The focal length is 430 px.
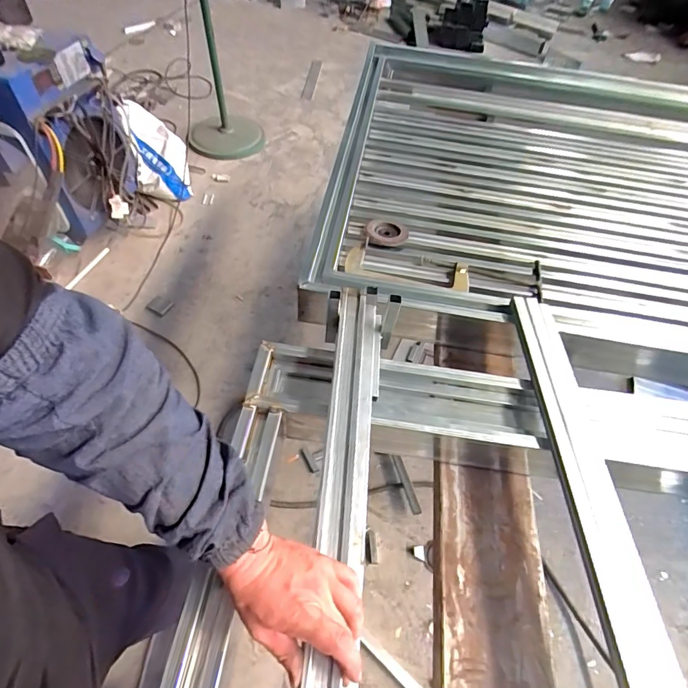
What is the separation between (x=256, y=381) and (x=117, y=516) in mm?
899

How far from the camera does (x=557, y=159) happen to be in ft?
3.84

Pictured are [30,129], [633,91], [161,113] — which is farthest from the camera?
[161,113]

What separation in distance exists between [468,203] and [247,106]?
1.97 meters

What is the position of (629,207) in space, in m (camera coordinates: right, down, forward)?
(0.711, -0.341, 1.077)

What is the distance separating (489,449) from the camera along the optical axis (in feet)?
2.14

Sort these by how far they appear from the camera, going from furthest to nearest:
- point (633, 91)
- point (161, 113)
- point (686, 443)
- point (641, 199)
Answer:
point (161, 113) > point (633, 91) > point (641, 199) > point (686, 443)

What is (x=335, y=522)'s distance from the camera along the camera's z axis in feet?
1.65

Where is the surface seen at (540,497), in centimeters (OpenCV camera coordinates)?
(60.4, 47.3, 133.3)

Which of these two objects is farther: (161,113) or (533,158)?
(161,113)

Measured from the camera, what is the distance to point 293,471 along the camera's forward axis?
1333 mm

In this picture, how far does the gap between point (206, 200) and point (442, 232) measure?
1415 millimetres

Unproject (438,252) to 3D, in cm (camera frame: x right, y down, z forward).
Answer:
(19.6, -19.1, 90.1)

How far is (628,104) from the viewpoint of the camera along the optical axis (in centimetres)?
152.3

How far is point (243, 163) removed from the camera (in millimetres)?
2142

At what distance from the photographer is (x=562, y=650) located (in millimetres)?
1119

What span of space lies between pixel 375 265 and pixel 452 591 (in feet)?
1.87

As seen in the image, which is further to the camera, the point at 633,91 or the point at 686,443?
the point at 633,91

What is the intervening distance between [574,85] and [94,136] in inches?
67.84

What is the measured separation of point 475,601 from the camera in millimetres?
593

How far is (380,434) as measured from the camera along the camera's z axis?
2.138 feet

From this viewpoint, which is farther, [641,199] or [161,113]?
[161,113]

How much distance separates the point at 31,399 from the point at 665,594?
1.60 metres
